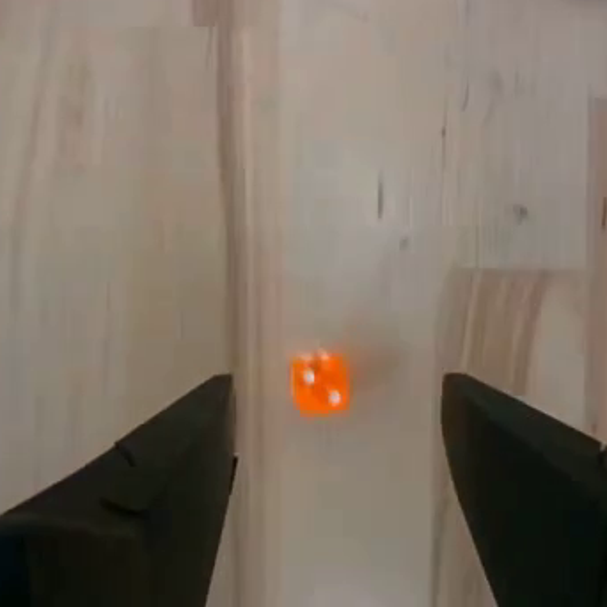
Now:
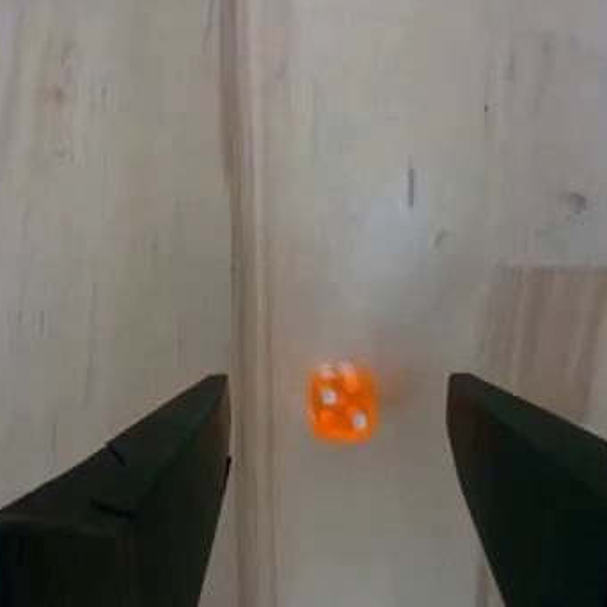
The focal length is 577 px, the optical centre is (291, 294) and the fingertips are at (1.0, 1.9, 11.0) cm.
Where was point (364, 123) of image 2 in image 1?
[340, 143]
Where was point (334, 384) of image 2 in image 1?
[313, 366]
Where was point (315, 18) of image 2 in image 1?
[298, 52]
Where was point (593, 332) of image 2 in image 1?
[532, 324]
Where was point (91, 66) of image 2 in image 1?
[106, 91]
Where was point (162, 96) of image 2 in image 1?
[168, 118]
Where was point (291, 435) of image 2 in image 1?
[278, 411]
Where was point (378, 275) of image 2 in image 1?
[351, 274]
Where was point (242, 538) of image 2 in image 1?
[236, 510]
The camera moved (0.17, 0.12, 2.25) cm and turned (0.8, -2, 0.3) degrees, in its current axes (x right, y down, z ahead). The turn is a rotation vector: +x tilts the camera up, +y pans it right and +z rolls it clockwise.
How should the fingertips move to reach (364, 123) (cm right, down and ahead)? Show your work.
Match in image 1: (340, 143)
Lens distortion: small
With the camera's turn undone = (340, 143) rotated by (-0.8, 2, -0.3) degrees = (359, 151)
Disparity in y = 151 - 123 = 28 px
Pixels from centre = 151 - 294 = -143 px
Depth = (focal length · move down - pixels from centre · move ahead) / disparity = (577 · 0.12 - (-143) · 2.25) / 28 = (69.24 - (-321.75)) / 28 = 390.99 / 28 = 14.0 cm
Right of the camera = (x - centre x) · depth / focal length = (364 - 291) · 14.0 / 577 = 1.8 cm
Down from the camera = (y - centre y) · depth / focal length = (123 - 294) · 14.0 / 577 = -4.1 cm
From the fingertips = (right, down, depth) - fingertips = (1.8, -4.1, 14.0) - (1.0, 1.9, 11.0) = (0.8, -6.0, 3.0) cm
Between the fingers? no
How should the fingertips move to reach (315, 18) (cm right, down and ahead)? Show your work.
Match in image 1: (298, 52)
Lens distortion: small
With the camera's turn undone = (298, 52) rotated by (-0.8, 2, -0.3) degrees = (317, 61)
Disparity in y = 61 - 18 = 43 px
Pixels from centre = 61 - 294 = -233 px
Depth = (focal length · move down - pixels from centre · move ahead) / disparity = (577 · 0.12 - (-233) · 2.25) / 43 = (69.24 - (-524.25)) / 43 = 593.49 / 43 = 13.8 cm
Right of the camera = (x - centre x) · depth / focal length = (315 - 291) · 13.8 / 577 = 0.6 cm
Down from the camera = (y - centre y) · depth / focal length = (18 - 294) · 13.8 / 577 = -6.6 cm
From the fingertips = (right, down, depth) - fingertips = (0.6, -6.6, 13.8) - (1.0, 1.9, 11.0) = (-0.4, -8.5, 2.8) cm
Between the fingers? no
